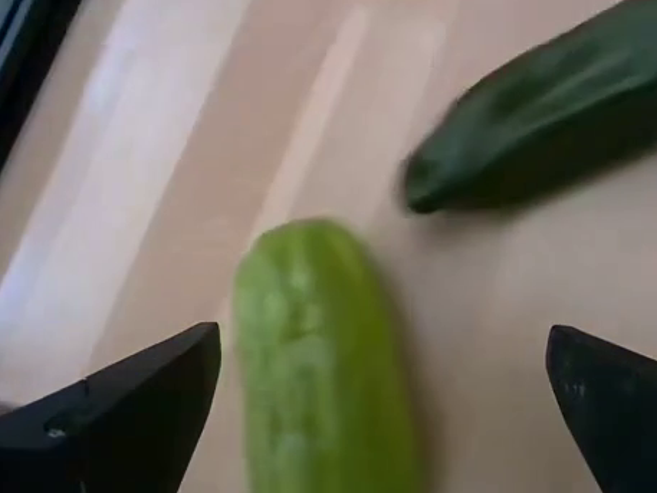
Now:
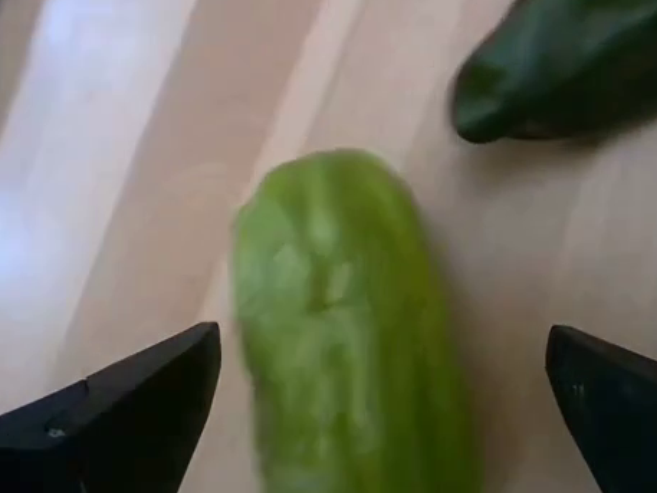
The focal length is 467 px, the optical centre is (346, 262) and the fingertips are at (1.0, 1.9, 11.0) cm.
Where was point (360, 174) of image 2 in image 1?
[330, 236]
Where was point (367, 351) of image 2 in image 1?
[330, 370]
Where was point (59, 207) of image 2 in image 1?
[92, 248]
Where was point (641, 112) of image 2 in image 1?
[550, 190]
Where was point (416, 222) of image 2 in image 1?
[372, 273]
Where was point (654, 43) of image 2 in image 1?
[544, 147]
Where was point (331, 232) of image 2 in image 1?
[307, 278]
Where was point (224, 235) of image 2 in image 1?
[228, 276]
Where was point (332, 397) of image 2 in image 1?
[302, 404]
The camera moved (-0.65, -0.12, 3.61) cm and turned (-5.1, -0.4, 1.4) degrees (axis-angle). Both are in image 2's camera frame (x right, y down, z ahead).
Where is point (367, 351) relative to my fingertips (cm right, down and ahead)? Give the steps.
In image 1: (330, 370)
Lens distortion: small
Without the rotation = (330, 370) rotated by (5.1, 0.4, -1.4) degrees = (336, 327)
Disparity in x = 336 - 367 = -31 px
Pixels from centre = 336 - 346 = -10 px
Depth = (focal length * move right - pixels from centre * move ahead) / disparity = (467 * (-0.65) - (-10) * 3.61) / (-31) = (-303.55 - (-36.1)) / (-31) = -267.45 / (-31) = 8.6 cm
Right of the camera = (x - centre x) * depth / focal length = (367 - 346) * 8.6 / 467 = 0.4 cm
Down from the camera = (y - centre y) * depth / focal length = (351 - 262) * 8.6 / 467 = 1.6 cm
From the fingertips = (right, down, depth) - fingertips = (0.4, 1.6, 8.6) - (1.0, 1.9, 11.0) = (-0.6, -0.3, -2.4) cm
If I closed now, would that point be between the fingertips? maybe
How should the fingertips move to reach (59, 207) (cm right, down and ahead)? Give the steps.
In image 1: (92, 248)
Lens distortion: small
Without the rotation = (92, 248) rotated by (5.1, 0.4, -1.4) degrees = (94, 213)
Disparity in x = 94 - 59 = 35 px
Pixels from centre = 94 - 346 = -252 px
Depth = (focal length * move right - pixels from centre * move ahead) / disparity = (467 * (-0.65) - (-252) * 3.61) / 35 = (-303.55 - (-909.72)) / 35 = 606.17 / 35 = 17.3 cm
Right of the camera = (x - centre x) * depth / focal length = (59 - 346) * 17.3 / 467 = -10.6 cm
Down from the camera = (y - centre y) * depth / focal length = (207 - 262) * 17.3 / 467 = -2.0 cm
From the fingertips = (right, down, depth) - fingertips = (-10.6, -2.0, 17.3) - (1.0, 1.9, 11.0) = (-11.6, -3.9, 6.3) cm
If I closed now, would that point be between the fingertips? no
